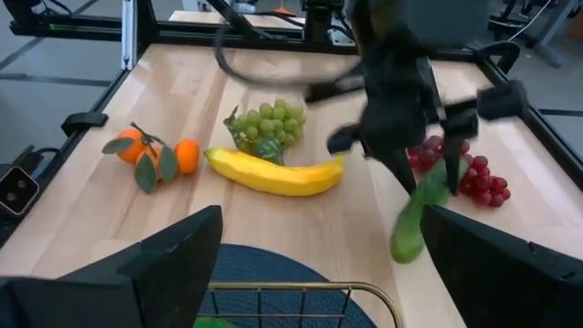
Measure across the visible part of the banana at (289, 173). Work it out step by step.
Actual size ~ 16.5 cm
Edge pixels: (213, 168), (340, 177)
Size in the image = sqrt((340 - 213)**2 + (177 - 168)**2) = 127 px
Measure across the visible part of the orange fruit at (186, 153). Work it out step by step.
Actual size ~ 4.3 cm
Edge pixels: (186, 139), (186, 173)
Size in the image = 173 - 139 = 34 px
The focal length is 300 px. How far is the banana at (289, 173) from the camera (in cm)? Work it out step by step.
Depth = focal length * actual size / size in the image = 300 * 16.5 / 127 = 39.0 cm
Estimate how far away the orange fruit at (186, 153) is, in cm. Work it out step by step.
Depth = focal length * actual size / size in the image = 300 * 4.3 / 34 = 37.9 cm
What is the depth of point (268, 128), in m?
0.391
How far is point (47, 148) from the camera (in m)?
0.386
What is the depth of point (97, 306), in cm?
4.9
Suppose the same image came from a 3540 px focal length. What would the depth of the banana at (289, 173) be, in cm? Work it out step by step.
Depth = focal length * actual size / size in the image = 3540 * 16.5 / 127 = 459.9 cm
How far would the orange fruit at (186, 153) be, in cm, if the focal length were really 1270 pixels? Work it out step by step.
Depth = focal length * actual size / size in the image = 1270 * 4.3 / 34 = 160.6 cm
